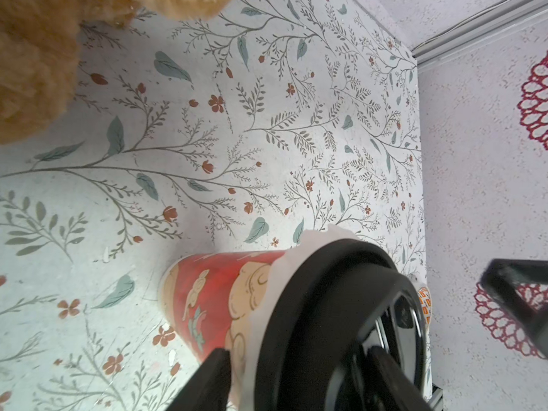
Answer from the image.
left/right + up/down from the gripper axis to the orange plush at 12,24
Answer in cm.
Left by 12.8 centimetres, then up by 10.7 centimetres
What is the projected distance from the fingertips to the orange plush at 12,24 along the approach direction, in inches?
3.0 inches
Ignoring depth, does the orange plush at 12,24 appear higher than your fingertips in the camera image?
Yes
